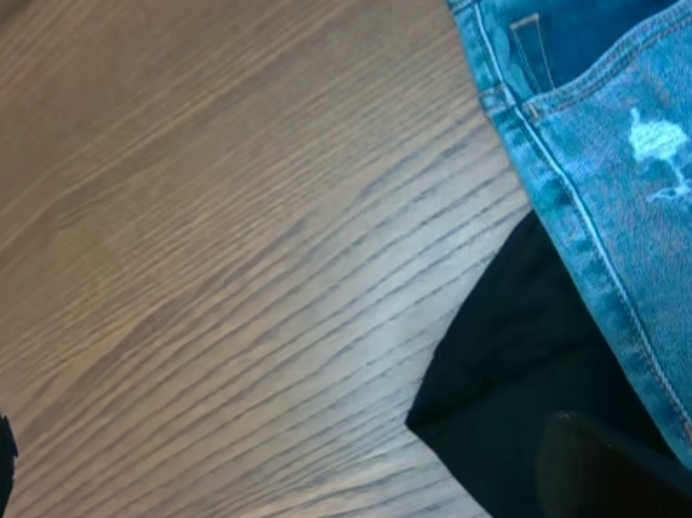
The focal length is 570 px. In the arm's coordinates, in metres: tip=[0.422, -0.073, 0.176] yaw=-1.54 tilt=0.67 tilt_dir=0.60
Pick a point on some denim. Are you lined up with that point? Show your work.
Denim: pixel (649, 28)
Going straight down, the gripper lands at: (430, 356)
Gap right in the image ≈ 0.090 m
Gap up in the image ≈ 0.131 m
Image right, in the arm's axes = (cos(yaw), sin(yaw)) = (cos(-1.54), sin(-1.54)) = (0.031, -1.000)
Image up, in the arm's axes = (-sin(yaw), cos(yaw)) = (1.000, 0.031)
Move = gap right × image right + gap up × image up = 0.090 × (0.031, -1.000) + 0.131 × (1.000, 0.031) = (0.134, -0.086) m
Goal = tip + move = (0.422, -0.073) + (0.134, -0.086) = (0.556, -0.159) m
Distance to move = √(0.134² + (-0.086)²) = 0.159 m
Lined up (within 0.02 m)? 0.159 ≥ 0.02, so no
